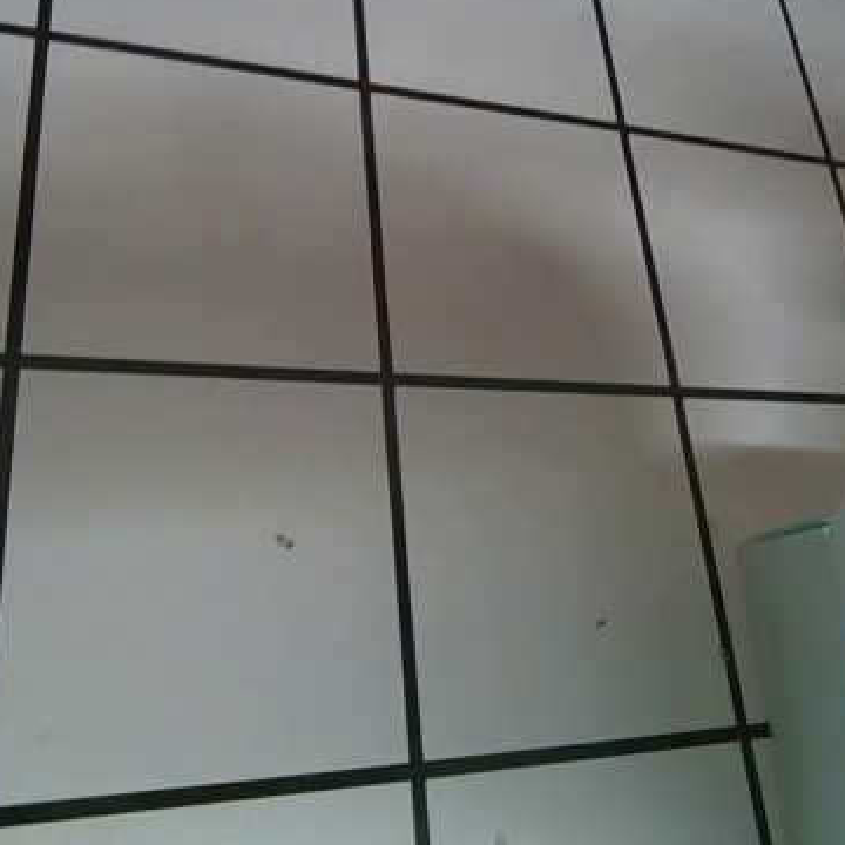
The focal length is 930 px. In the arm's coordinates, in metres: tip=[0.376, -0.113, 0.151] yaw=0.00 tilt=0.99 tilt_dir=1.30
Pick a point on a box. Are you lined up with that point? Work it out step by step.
Box: pixel (801, 658)
Spot straight below the gripper: (163, 701)
Gap right in the picture ~ 0.171 m
Gap up in the picture ~ 0.014 m
Picture right, in the arm's axes = (cos(yaw), sin(yaw)) = (cos(0.00), sin(0.00)) = (1.000, 0.000)
Picture up, in the arm's axes = (-sin(yaw), cos(yaw)) = (0.000, 1.000)
Move = gap right * picture right + gap up * picture up = 0.171 * (1.000, 0.000) + 0.014 * (0.000, 1.000) = (0.171, 0.014) m
Target = tip + move = (0.376, -0.113) + (0.171, 0.014) = (0.547, -0.099) m
Distance to move = sqrt(0.171**2 + 0.014**2) = 0.172 m
Lined up (within 0.02 m)? 0.172 >= 0.02, so no
